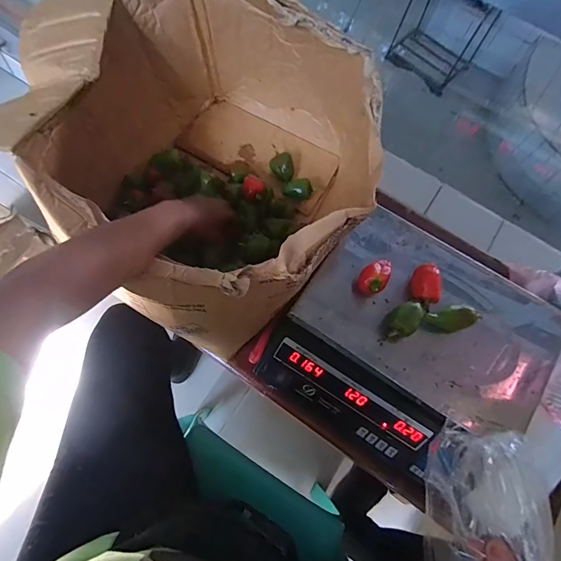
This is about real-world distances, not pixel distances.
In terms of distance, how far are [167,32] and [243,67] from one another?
0.150 metres

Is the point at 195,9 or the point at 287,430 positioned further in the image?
the point at 287,430

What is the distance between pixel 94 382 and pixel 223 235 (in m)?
0.387

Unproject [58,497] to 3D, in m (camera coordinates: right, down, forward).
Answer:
(-0.398, 0.390, 0.632)

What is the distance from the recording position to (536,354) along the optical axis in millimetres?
533

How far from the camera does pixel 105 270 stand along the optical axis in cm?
37.1

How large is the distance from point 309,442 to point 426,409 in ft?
1.800

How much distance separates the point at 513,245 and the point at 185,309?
3.431 ft

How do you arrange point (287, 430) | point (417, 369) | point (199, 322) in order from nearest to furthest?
1. point (199, 322)
2. point (417, 369)
3. point (287, 430)

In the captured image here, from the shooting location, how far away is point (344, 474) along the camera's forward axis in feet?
3.039

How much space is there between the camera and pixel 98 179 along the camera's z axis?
0.653 metres

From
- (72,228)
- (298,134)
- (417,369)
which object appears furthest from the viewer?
(298,134)

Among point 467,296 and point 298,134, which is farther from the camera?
point 298,134

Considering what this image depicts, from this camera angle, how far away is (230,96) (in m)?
0.769

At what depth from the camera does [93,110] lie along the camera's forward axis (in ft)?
1.957

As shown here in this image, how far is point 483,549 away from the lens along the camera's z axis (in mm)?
288

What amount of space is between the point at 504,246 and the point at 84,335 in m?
1.106

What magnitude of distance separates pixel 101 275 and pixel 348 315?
32.5cm

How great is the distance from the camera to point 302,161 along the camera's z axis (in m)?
0.749

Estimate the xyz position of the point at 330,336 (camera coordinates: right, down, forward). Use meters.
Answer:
(0.068, 0.078, 0.524)

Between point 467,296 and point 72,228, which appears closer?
point 72,228

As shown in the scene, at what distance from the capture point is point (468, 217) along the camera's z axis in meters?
1.158

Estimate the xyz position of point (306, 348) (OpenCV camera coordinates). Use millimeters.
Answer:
(36, 99, 539)
